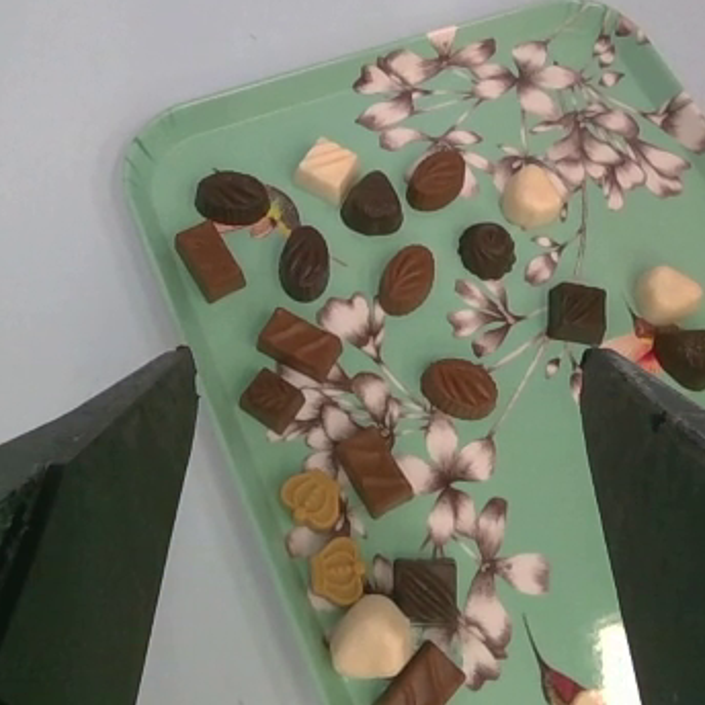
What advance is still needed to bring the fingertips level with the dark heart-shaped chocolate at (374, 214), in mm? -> 190 millimeters.
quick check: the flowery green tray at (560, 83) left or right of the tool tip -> Right.
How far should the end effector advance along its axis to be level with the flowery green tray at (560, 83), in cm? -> 29.7 centimeters.
